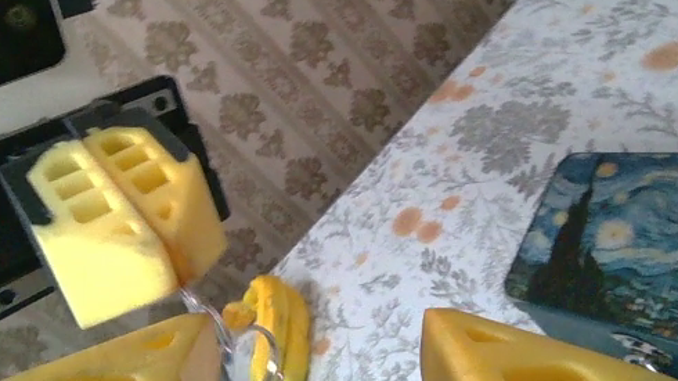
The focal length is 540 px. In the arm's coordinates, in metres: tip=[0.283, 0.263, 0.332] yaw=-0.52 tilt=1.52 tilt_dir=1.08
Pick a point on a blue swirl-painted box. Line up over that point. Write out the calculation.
Blue swirl-painted box: pixel (641, 229)
Spot straight below the gripper: below the picture
Offset right in the picture: about 0.074 m
Offset up in the picture: about 0.197 m
Picture right, in the arm's axes = (cos(yaw), sin(yaw)) = (cos(-0.52), sin(-0.52)) = (0.868, -0.497)
Picture up, in the arm's axes = (-sin(yaw), cos(yaw)) = (0.497, 0.868)
Move = offset right * picture right + offset up * picture up = 0.074 * (0.868, -0.497) + 0.197 * (0.497, 0.868) = (0.162, 0.134) m
Target = tip + move = (0.283, 0.263) + (0.162, 0.134) = (0.445, 0.397) m
Distance to move = sqrt(0.162^2 + 0.134^2) = 0.210 m
Lined up already (within 0.02 m)? 0.210 >= 0.02, so no
